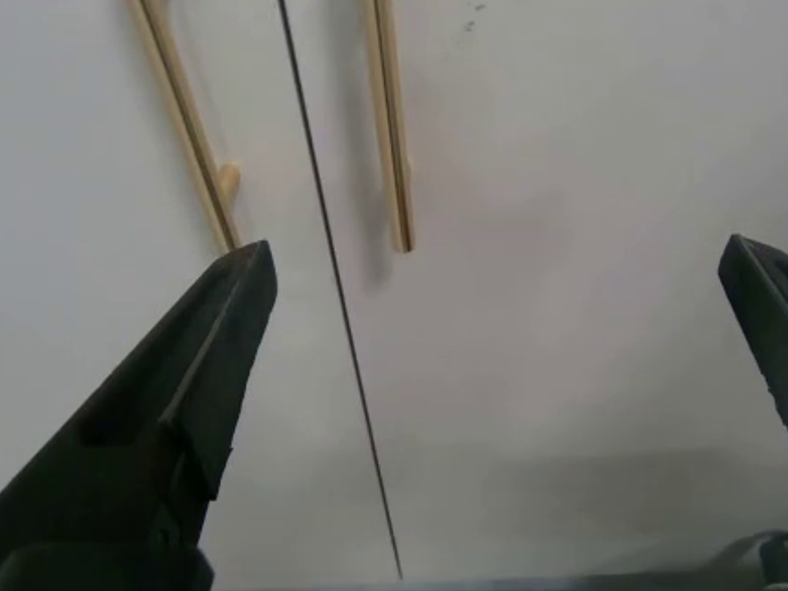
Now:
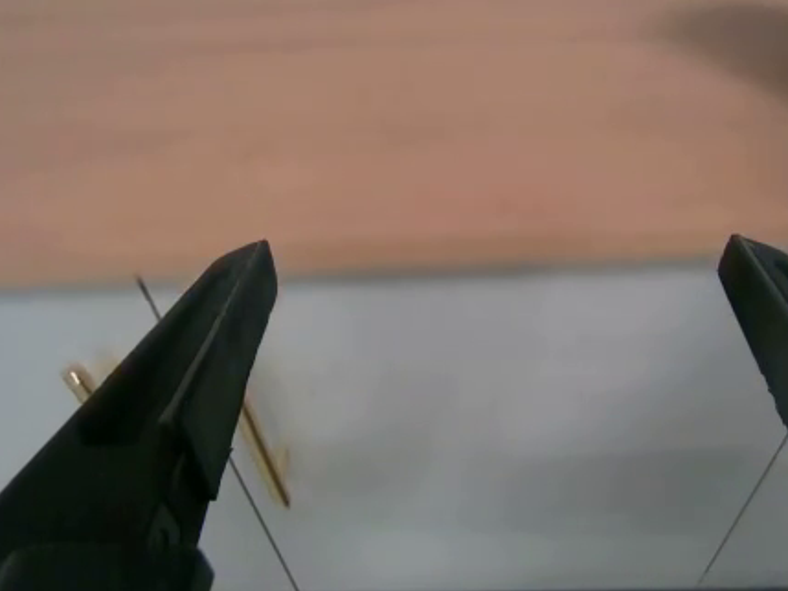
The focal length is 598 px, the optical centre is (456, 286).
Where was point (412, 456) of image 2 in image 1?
[634, 148]
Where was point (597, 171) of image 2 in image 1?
out of view
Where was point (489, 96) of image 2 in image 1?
out of view
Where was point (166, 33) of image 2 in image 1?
out of view
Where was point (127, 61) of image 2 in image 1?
out of view
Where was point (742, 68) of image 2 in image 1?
out of view
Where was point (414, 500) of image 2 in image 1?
[599, 268]
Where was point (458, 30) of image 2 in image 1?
out of view
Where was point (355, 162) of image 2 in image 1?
out of view
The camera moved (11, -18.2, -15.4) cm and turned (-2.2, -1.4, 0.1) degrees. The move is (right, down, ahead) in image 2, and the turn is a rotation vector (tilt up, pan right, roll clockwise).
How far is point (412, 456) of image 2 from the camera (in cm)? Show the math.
Match in image 1: (634, 148)
Lens distortion: small
Without the rotation = (634, 148) rotated by (2.2, 1.4, -0.1) degrees = (652, 122)
Parallax in y = 122 − 456 = -334 px
Pixels from centre = 122 − 286 = -164 px
Depth = (focal length × move down − pixels from centre × move ahead) ÷ parallax = (598 × (-18.2) − (-164) × (-15.4)) ÷ (-334) = (-10883.6 − 2525.6) ÷ (-334) = -13409.2 ÷ (-334) = 40.1 cm
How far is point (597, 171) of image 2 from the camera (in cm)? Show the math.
Match in image 1: out of view, so can't triangulate
Depth by eye ≈ 29.4 cm
